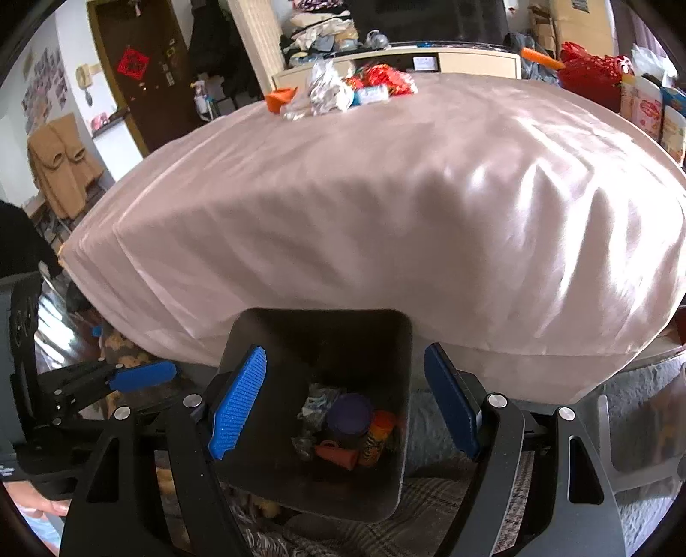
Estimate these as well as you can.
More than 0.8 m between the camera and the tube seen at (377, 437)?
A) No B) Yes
A) No
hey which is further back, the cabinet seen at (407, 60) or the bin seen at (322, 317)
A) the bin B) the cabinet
B) the cabinet
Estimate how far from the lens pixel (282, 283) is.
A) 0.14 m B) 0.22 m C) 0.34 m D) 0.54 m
B) 0.22 m
